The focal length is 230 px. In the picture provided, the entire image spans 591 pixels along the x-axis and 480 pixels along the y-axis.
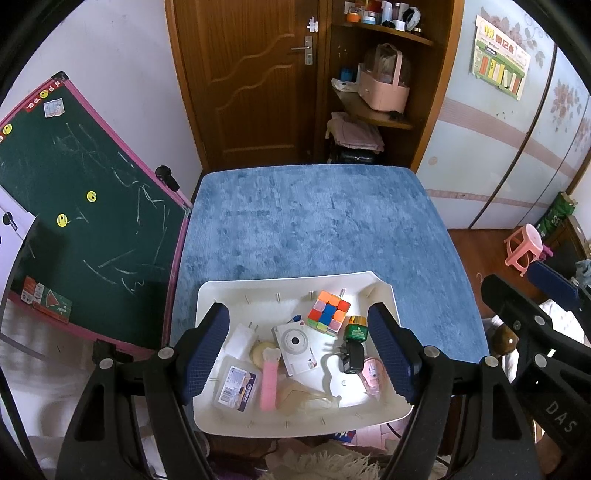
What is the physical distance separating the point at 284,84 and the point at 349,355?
1.368 m

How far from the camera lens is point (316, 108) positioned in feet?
3.978

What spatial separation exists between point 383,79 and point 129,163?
98.3cm

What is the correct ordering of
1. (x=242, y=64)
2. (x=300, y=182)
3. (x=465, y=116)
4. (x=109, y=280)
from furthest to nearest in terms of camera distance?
(x=242, y=64) > (x=465, y=116) > (x=300, y=182) > (x=109, y=280)

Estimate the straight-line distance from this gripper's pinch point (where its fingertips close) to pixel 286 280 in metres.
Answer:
0.218

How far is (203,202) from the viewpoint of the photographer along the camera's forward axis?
54.9cm

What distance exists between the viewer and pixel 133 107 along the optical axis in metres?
0.639

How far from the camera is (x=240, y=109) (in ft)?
3.956

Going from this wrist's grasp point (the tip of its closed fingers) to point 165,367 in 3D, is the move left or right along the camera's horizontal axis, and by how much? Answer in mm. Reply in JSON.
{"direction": "left", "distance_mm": 48}

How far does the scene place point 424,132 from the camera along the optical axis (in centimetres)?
72.4

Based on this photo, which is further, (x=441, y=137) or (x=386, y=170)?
(x=441, y=137)

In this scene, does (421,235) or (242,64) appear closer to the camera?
(421,235)

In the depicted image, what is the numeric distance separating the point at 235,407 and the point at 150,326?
331 mm

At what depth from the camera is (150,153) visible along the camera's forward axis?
0.855 m

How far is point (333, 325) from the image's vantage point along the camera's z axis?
0.332 metres

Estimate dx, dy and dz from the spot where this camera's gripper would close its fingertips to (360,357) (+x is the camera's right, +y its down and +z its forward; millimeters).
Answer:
(103, 141, 191)

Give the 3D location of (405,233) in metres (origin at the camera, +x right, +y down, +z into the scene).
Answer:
(0.261, -0.032, 0.497)

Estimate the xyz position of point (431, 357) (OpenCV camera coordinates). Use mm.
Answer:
(52, 42, 69)

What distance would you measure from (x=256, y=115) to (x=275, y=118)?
12.3 cm

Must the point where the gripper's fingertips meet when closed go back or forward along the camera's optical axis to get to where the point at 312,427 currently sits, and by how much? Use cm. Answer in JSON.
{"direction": "forward", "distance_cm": 12.6}

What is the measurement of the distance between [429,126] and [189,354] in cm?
99.6

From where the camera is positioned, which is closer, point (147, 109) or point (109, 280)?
point (109, 280)

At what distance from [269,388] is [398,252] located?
378 millimetres

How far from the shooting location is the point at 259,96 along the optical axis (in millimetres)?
1140

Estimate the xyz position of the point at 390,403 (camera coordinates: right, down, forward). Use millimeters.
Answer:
(157, 259, 286)

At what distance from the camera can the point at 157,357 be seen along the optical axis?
0.069 m

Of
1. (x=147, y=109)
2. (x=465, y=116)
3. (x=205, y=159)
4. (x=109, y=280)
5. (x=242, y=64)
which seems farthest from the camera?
(x=205, y=159)
